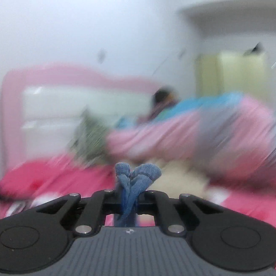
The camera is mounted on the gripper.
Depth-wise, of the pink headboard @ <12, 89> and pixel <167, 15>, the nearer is the pink headboard @ <12, 89>.
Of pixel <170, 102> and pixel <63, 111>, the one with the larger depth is pixel <170, 102>.
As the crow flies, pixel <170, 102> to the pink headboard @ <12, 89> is 103 cm.
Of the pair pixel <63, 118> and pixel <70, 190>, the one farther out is pixel <63, 118>.
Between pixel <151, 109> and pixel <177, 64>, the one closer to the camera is pixel <151, 109>.
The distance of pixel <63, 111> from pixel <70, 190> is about 49 cm.
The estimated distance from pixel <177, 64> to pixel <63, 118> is 146 cm.
